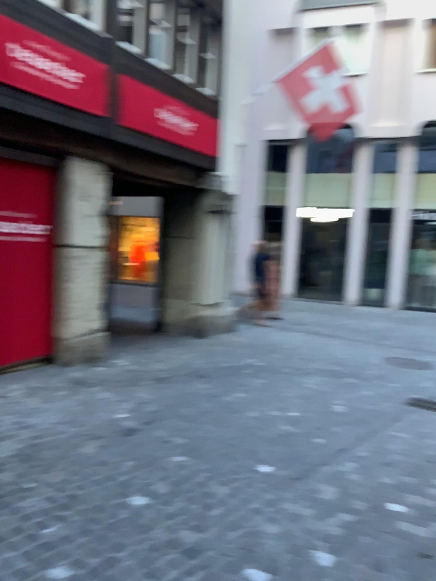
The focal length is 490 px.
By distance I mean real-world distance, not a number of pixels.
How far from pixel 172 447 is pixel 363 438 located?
5.33 ft

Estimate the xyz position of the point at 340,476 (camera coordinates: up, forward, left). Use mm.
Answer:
(-1265, 3201, -811)

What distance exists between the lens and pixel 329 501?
9.32 ft

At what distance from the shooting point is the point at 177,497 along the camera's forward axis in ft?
8.91

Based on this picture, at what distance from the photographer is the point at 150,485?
2.81m

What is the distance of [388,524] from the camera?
263cm

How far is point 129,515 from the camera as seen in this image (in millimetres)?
2484

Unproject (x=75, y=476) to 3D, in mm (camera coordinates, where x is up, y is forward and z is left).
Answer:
(-1122, 2840, 828)

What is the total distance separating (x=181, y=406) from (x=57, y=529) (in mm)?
2100

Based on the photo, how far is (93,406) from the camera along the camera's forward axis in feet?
13.5

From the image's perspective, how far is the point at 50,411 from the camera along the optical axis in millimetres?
3910

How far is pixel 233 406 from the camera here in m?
4.52

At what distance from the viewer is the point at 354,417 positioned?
14.8 feet

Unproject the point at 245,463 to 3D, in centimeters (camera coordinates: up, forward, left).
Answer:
(-120, 328, -19)
